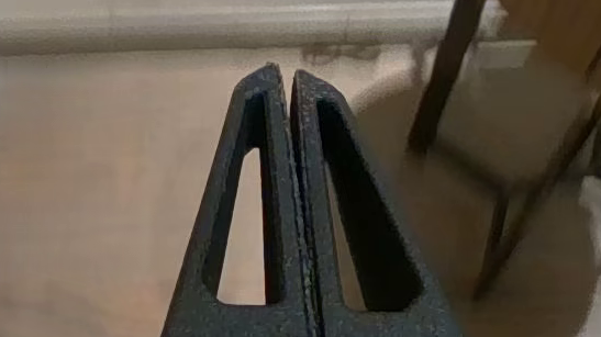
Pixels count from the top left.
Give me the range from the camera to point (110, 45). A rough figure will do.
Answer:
~102 centimetres
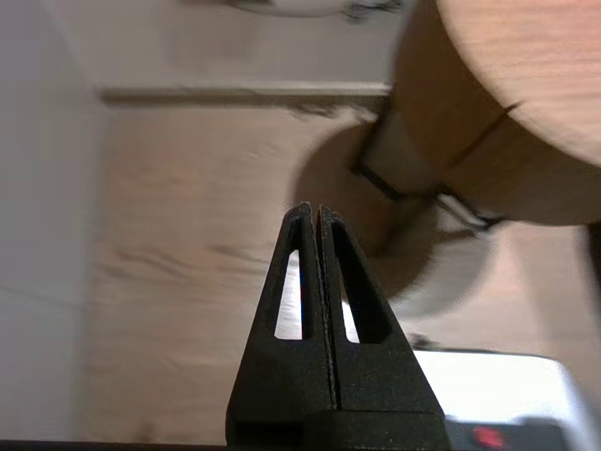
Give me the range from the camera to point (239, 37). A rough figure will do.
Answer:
~81 centimetres
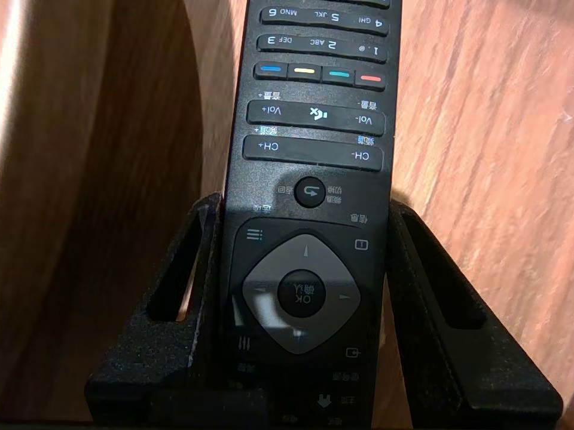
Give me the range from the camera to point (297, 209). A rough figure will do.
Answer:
~9 centimetres
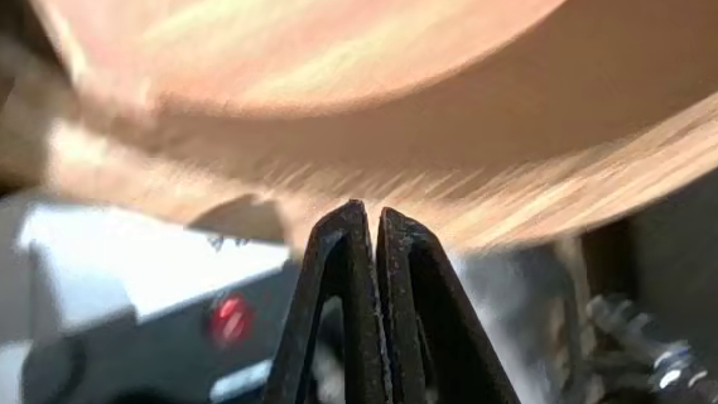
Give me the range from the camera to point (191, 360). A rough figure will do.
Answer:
~54 centimetres
